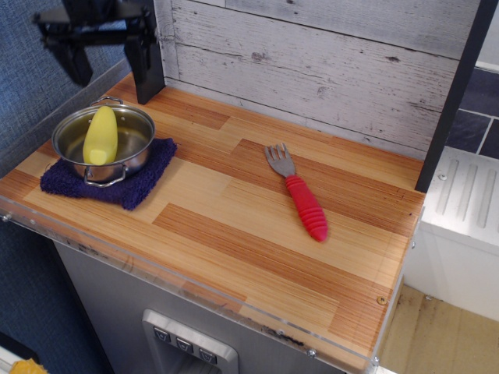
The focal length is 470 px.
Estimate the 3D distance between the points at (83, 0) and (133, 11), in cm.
3.9
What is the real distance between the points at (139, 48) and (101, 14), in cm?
3.9
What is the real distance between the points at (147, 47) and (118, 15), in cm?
4.3
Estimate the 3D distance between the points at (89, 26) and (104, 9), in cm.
1.8
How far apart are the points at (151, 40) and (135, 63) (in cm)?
2.5
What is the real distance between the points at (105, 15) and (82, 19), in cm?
1.9
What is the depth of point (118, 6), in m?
0.397
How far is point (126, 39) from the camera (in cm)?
39.4
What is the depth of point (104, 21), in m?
0.385
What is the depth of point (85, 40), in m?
0.406
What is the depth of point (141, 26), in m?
0.402
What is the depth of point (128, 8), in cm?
39.3
